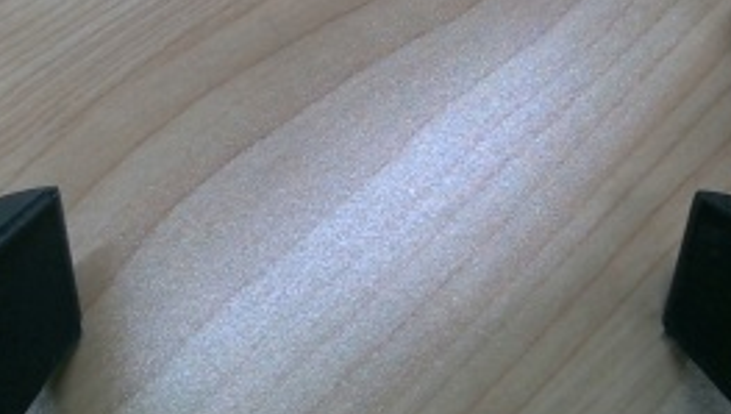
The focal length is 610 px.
Tell me the distance from the viewpoint to the point at (x=407, y=379). Report lengths in millimeters. Answer in JSON. -> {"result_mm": 95}
If you stretched a string from the point at (x=409, y=376) straight to the point at (x=471, y=323), how long would it be (millimeters)? Answer in JSON. -> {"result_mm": 13}
Along the viewing direction, how far away is the point at (x=265, y=176) (millimeters)? Answer in JSON. -> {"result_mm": 108}
Compute the depth of the point at (x=179, y=348) in camera coordinates. Report lengths in millimeters. Answer in JSON. -> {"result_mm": 95}
60 mm: is the point at (x=471, y=323) farther than that from the camera? Answer in JSON. -> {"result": true}
The point at (x=562, y=376) — depth (millimeters)? Answer in JSON. -> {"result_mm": 97}
Estimate depth: the point at (x=379, y=48). Report lengths in millimeters. Answer in JSON. -> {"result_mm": 120}
What depth does the camera see the point at (x=409, y=376) at (millimeters)? Answer in JSON. -> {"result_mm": 95}
